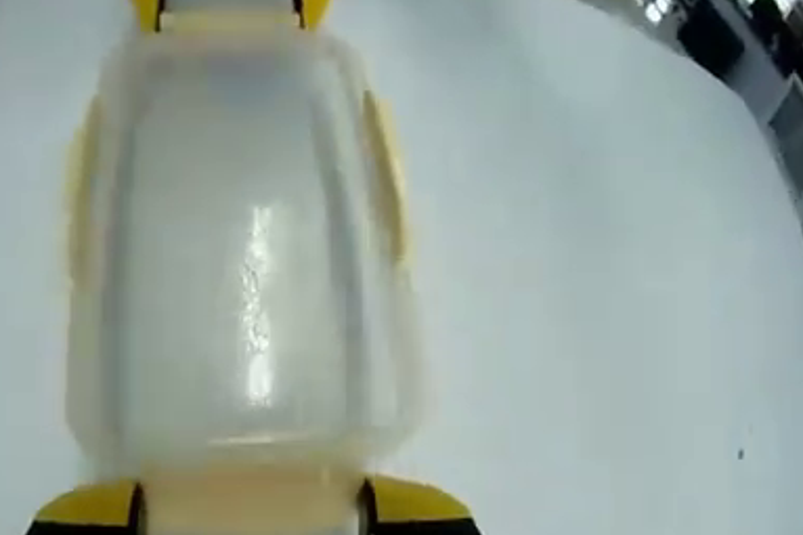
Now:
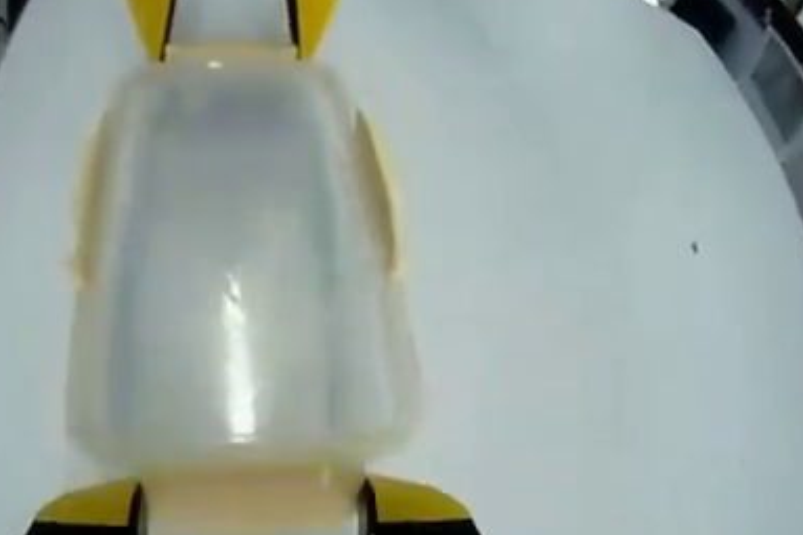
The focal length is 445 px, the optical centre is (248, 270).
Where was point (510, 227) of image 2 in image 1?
[572, 530]
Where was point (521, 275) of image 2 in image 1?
out of view
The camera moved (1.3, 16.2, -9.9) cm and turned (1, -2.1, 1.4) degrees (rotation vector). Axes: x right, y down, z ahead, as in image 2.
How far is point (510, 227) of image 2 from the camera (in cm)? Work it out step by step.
In image 1: (572, 530)
Lens distortion: too large to triangulate
Estimated depth ≈ 24.6 cm
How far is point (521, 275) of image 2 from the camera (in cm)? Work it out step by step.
In image 1: out of view, so can't triangulate
Estimated depth ≈ 23.4 cm
